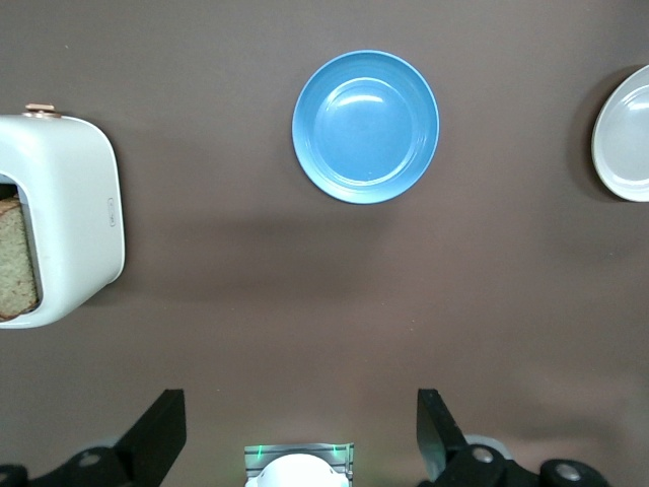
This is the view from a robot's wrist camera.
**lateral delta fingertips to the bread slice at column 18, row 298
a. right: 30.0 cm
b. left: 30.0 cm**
b

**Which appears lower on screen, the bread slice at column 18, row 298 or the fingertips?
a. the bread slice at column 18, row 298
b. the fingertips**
b

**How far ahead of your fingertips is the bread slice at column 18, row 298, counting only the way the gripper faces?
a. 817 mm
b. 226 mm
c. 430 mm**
b

